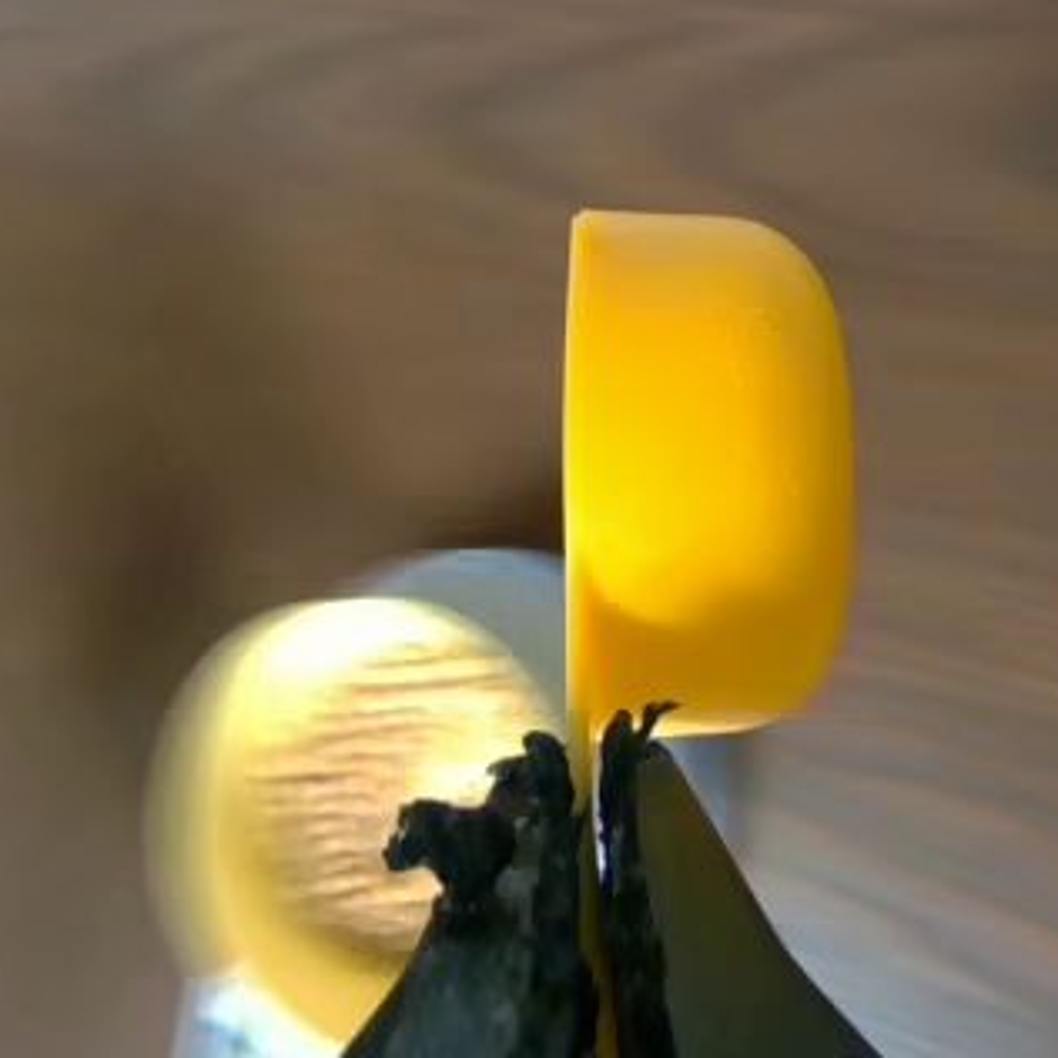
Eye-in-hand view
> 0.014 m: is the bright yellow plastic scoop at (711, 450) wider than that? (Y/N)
Y.
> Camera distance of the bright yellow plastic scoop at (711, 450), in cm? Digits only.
11.4
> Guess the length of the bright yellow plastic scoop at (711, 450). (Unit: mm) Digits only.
58
